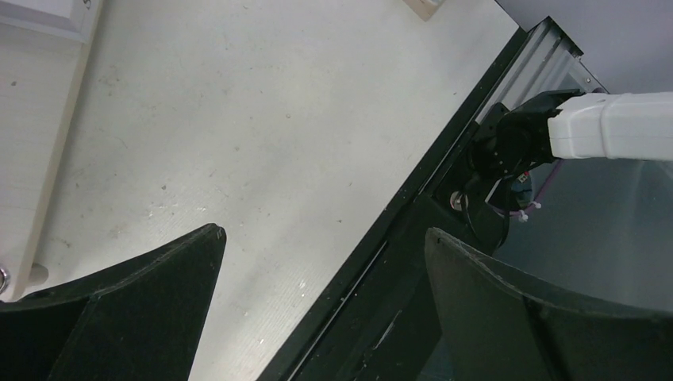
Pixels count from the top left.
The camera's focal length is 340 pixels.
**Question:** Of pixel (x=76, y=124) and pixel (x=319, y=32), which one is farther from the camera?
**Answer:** pixel (x=319, y=32)

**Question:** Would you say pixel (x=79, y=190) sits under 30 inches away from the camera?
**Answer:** yes

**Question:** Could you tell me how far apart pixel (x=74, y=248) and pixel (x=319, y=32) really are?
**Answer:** about 15.6 inches

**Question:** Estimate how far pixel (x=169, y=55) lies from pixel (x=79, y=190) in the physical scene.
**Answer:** about 7.4 inches

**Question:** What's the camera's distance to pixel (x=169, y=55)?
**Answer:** about 16.3 inches

